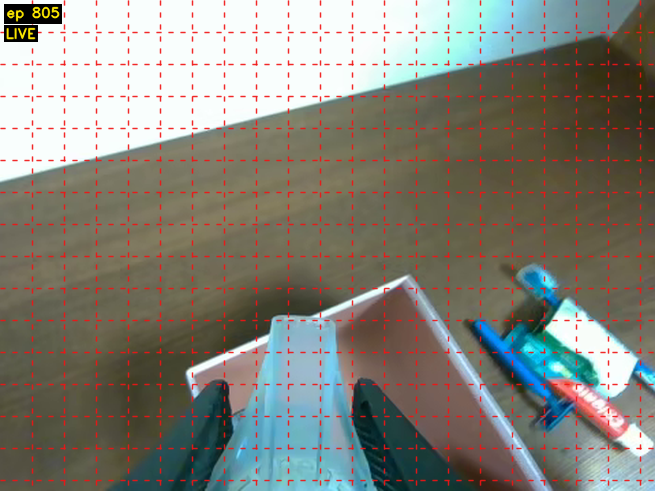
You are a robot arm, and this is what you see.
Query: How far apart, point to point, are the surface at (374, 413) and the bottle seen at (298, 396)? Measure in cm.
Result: 1.4cm
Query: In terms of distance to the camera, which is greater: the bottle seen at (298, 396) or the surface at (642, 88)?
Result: the surface at (642, 88)
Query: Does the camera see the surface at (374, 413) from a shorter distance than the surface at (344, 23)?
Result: yes
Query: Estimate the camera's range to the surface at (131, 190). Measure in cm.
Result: 47.0cm
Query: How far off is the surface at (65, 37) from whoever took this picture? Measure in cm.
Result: 36.3cm
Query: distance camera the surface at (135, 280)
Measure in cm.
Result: 41.9cm
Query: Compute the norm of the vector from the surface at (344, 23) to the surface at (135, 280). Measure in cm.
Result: 36.1cm
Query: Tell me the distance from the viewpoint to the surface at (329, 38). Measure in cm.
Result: 51.2cm
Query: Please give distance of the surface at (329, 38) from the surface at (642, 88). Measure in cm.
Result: 57.3cm
